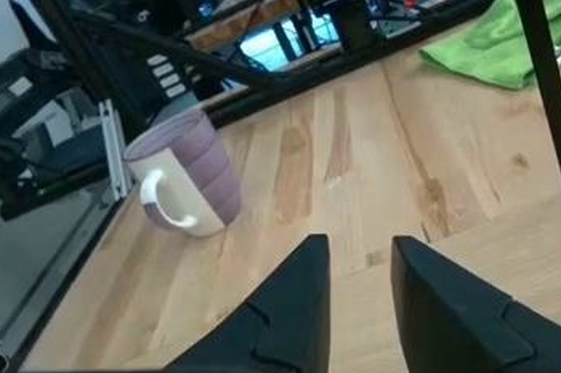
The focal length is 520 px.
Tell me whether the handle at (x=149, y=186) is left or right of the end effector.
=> left
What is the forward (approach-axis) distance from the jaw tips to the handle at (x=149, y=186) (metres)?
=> around 0.311 m
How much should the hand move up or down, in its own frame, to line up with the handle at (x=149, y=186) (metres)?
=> 0.113 m down
